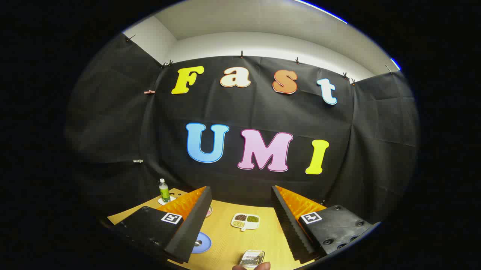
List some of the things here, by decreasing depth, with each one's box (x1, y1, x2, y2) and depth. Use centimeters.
1. blue letter: [186, 123, 229, 163], 90.1 cm
2. yellow letter: [171, 66, 204, 94], 88.5 cm
3. pink letter: [238, 129, 293, 172], 86.2 cm
4. yellow letter: [220, 67, 251, 88], 85.6 cm
5. orange letter: [272, 70, 298, 94], 82.0 cm
6. yellow letter: [306, 140, 329, 174], 81.5 cm
7. blue letter: [317, 78, 337, 105], 77.0 cm
8. green bottle: [159, 178, 171, 202], 62.1 cm
9. white divided tray: [231, 213, 260, 231], 53.1 cm

